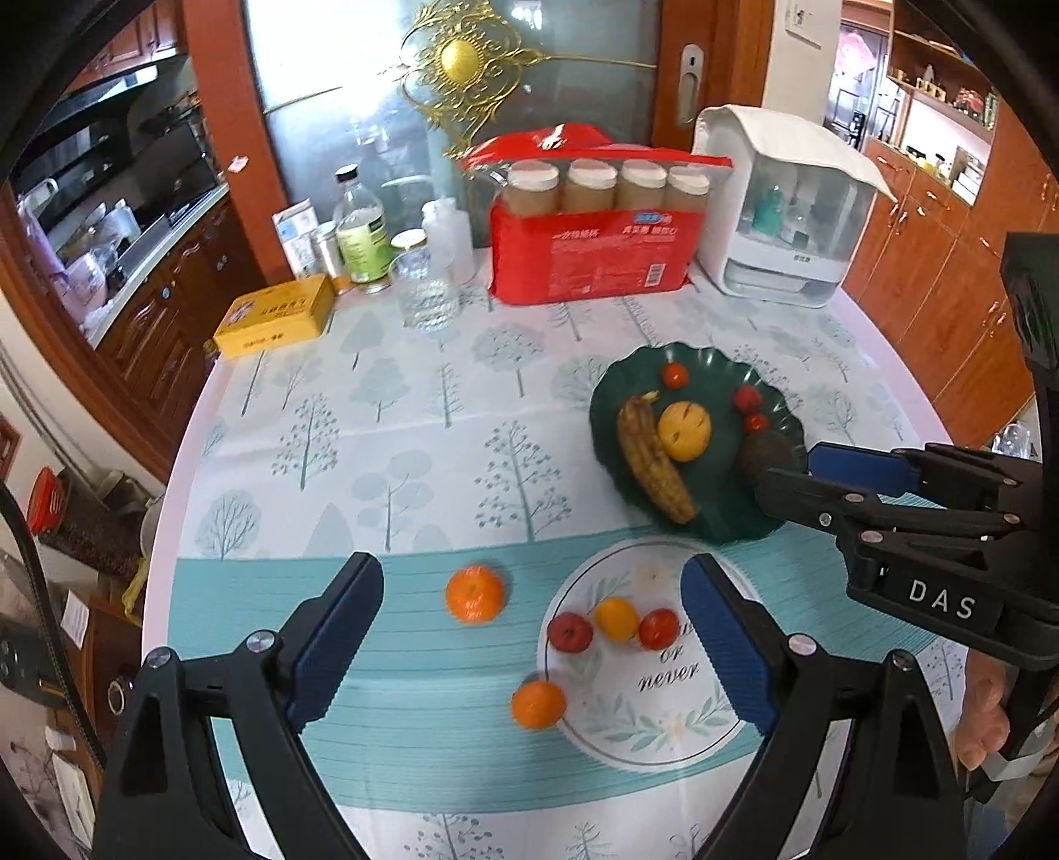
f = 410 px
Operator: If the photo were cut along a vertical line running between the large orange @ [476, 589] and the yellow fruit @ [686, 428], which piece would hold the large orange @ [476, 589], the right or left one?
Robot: left
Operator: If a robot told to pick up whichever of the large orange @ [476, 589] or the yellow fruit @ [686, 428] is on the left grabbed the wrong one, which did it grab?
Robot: the yellow fruit
